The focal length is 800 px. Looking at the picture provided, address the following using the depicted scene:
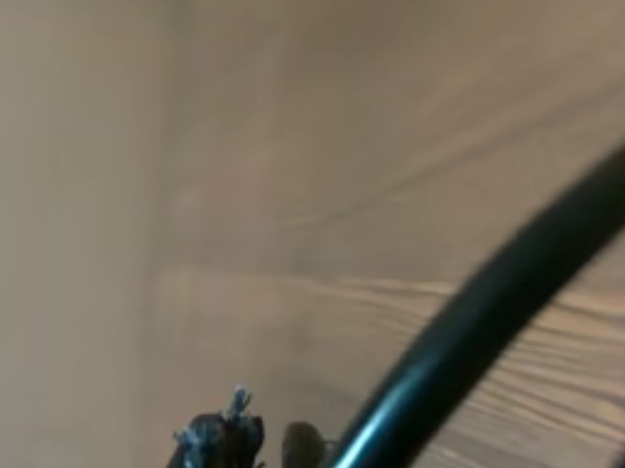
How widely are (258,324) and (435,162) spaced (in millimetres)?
281

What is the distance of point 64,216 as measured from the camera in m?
1.038

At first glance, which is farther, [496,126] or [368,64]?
[368,64]

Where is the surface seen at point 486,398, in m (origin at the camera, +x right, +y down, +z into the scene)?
(0.082, 0.077, 0.390)

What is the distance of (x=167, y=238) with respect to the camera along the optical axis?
1021mm

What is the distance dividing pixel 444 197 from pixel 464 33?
91 millimetres

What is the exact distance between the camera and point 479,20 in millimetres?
425

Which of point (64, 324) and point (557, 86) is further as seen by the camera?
point (64, 324)

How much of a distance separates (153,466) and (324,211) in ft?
1.706

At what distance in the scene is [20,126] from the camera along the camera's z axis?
3.346ft

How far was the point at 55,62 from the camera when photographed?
1.038 m

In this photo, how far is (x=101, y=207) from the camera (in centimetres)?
105.7

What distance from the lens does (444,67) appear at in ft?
1.483

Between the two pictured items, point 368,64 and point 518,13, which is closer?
point 518,13

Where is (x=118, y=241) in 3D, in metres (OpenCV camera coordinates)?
(-0.260, 0.009, 1.063)

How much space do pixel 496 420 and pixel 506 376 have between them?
0.021m

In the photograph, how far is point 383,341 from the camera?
1.597ft
